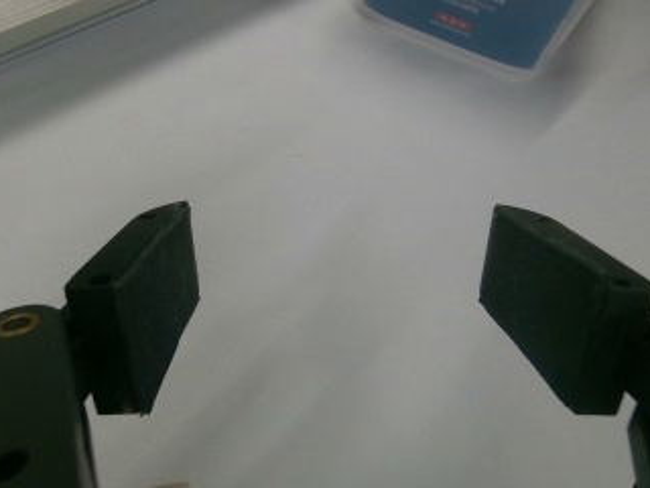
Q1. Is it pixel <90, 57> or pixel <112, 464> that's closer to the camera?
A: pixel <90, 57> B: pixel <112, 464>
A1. B

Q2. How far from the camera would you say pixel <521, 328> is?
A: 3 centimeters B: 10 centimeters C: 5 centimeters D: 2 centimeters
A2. B

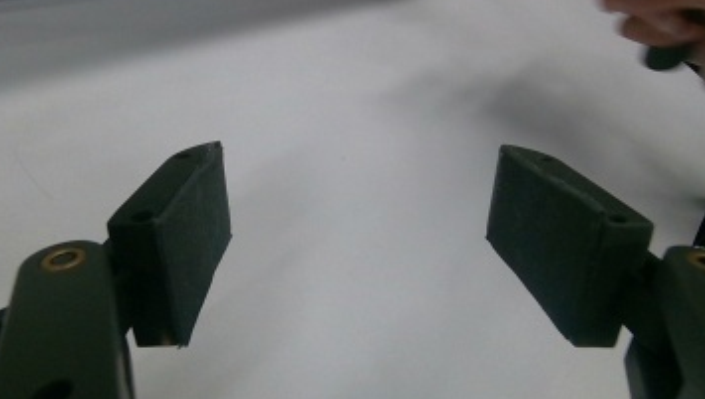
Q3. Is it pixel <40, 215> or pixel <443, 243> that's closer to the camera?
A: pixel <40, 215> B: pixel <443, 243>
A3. A

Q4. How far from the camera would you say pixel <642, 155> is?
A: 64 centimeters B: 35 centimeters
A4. B

